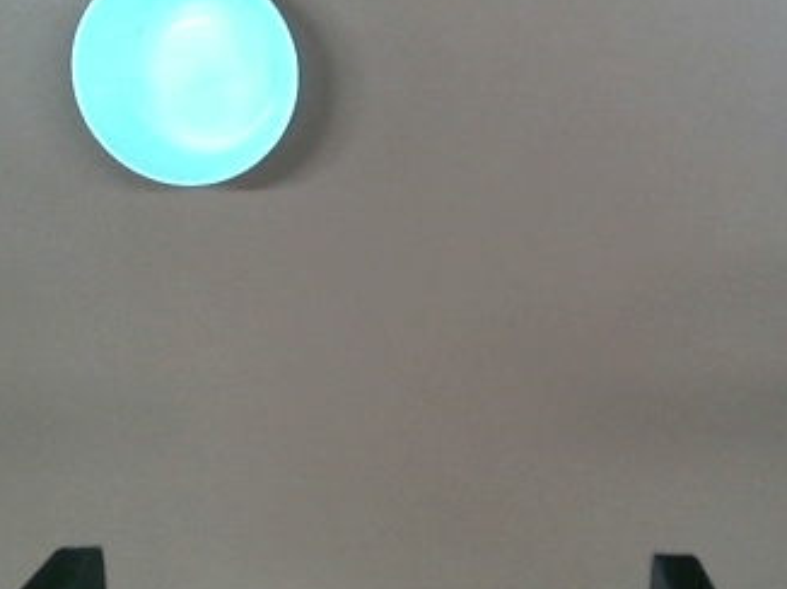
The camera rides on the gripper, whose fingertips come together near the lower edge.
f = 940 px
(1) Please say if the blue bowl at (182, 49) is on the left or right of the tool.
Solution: Left.
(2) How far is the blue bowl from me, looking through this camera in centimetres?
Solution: About 52.2 centimetres.
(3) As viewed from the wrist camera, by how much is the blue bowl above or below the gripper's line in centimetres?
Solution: 12.1 centimetres up.
